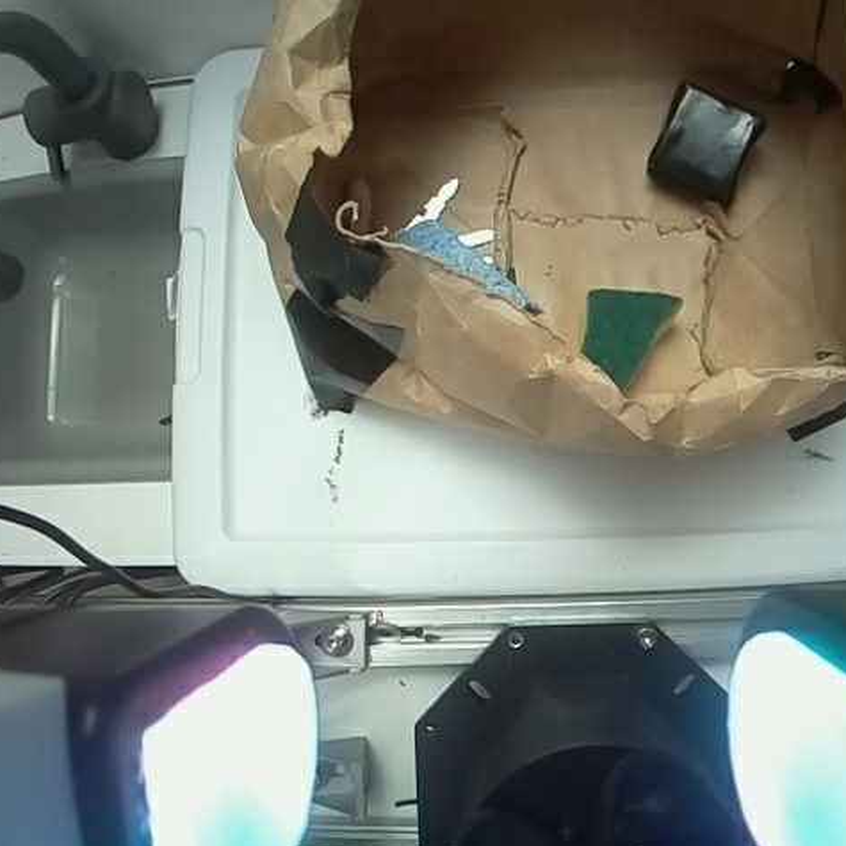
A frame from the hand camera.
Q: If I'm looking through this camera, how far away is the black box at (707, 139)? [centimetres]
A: Roughly 27.5 cm
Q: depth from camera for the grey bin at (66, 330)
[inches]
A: Roughly 12.7 in
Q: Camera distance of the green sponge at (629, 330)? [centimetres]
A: Roughly 27.1 cm
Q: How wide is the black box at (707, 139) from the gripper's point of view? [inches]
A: Roughly 1.7 in
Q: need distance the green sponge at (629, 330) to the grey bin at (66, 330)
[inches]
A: Roughly 12.3 in
